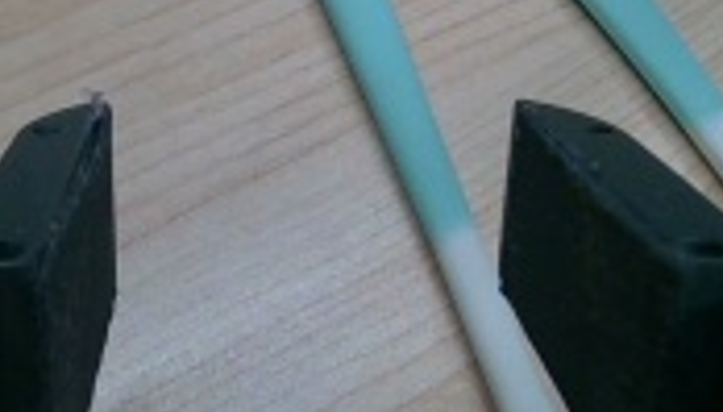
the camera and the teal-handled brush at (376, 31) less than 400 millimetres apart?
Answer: Yep
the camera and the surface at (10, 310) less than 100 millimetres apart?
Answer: Yep
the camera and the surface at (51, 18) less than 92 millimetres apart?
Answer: Nope
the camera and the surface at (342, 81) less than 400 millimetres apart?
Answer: Yep
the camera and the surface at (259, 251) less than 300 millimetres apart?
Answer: Yep
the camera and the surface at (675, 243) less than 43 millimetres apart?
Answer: Nope
